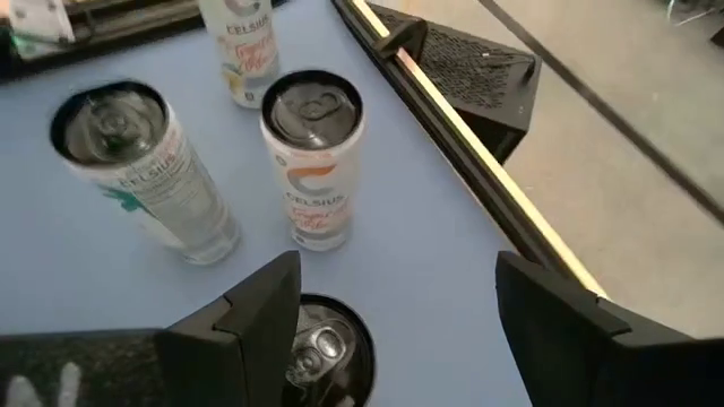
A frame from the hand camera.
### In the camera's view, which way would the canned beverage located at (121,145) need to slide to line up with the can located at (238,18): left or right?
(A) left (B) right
(B)

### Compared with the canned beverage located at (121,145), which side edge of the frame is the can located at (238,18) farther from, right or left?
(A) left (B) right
(A)

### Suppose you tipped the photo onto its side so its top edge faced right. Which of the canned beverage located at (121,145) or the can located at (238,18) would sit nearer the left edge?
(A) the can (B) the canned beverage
(B)

